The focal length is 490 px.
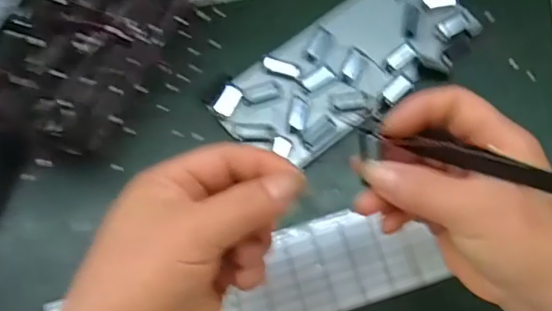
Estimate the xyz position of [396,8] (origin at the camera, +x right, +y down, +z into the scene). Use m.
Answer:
(0.093, -0.110, 0.376)

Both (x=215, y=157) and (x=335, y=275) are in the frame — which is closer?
(x=215, y=157)

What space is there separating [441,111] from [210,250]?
128 millimetres

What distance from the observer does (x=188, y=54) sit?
376mm

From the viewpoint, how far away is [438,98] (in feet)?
0.773

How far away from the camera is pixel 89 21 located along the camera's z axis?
12.59 inches

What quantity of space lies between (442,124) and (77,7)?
22.3 centimetres

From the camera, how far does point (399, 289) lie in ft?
0.983

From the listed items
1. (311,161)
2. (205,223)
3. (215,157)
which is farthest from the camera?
(311,161)

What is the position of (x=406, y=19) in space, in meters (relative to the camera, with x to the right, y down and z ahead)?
(0.099, -0.101, 0.371)

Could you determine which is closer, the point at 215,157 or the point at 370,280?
the point at 215,157

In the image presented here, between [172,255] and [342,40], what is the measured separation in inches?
8.92

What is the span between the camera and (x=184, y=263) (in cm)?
20.0

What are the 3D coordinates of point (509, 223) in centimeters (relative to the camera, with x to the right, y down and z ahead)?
(10.2, 2.9, 20.1)

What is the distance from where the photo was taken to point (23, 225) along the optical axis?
1.143 feet

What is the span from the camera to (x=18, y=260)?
345mm

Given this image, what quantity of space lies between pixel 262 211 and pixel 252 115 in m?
0.142

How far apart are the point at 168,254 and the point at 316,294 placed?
133mm

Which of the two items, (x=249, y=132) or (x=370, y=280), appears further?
(x=249, y=132)

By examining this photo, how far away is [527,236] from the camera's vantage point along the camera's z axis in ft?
0.656

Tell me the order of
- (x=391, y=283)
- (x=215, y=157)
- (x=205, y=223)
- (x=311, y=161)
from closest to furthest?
1. (x=205, y=223)
2. (x=215, y=157)
3. (x=391, y=283)
4. (x=311, y=161)

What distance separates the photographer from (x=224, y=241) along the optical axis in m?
0.210

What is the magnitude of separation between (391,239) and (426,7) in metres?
0.182
